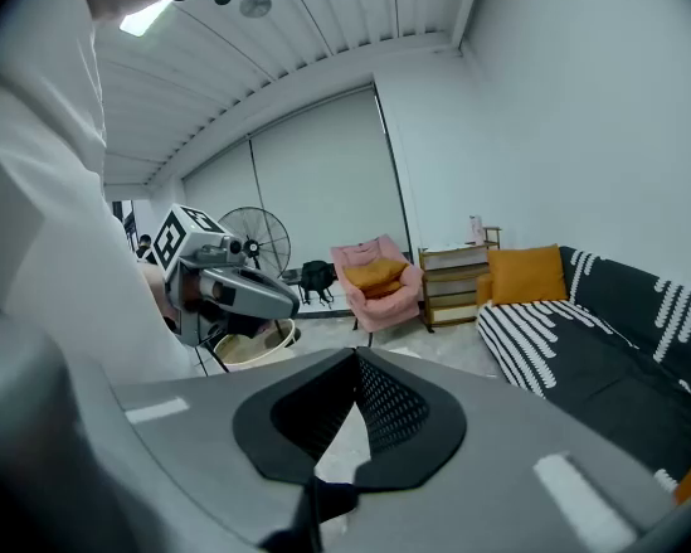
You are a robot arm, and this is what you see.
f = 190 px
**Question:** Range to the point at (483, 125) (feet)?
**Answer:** 3.9

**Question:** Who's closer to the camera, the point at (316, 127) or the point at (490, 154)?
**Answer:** point at (490, 154)

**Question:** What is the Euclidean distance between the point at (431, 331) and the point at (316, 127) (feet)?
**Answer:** 8.0

